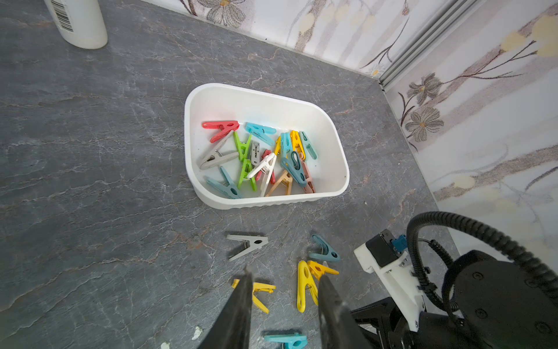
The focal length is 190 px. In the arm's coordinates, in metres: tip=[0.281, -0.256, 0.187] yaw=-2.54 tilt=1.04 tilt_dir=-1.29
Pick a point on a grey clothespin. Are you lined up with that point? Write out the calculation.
Grey clothespin: pixel (247, 245)
Where the gripper would land if it went straight down: (213, 283)
Gap right in the picture ≈ 0.037 m
Gap up in the picture ≈ 0.043 m
Picture right, in the arm's axes = (cos(yaw), sin(yaw)) = (cos(-2.54), sin(-2.54)) = (-0.824, -0.566)
Picture up, in the arm's axes = (-sin(yaw), cos(yaw)) = (0.566, -0.824)
Move = gap right × picture right + gap up × picture up = 0.037 × (-0.824, -0.566) + 0.043 × (0.566, -0.824) = (-0.006, -0.056) m
New position = tip + move = (0.281, -0.256) + (-0.006, -0.056) = (0.275, -0.312) m
Distance to move = √((-0.006)² + (-0.056)²) = 0.056 m
Lined up (within 0.02 m)? 0.056 ≥ 0.02, so no
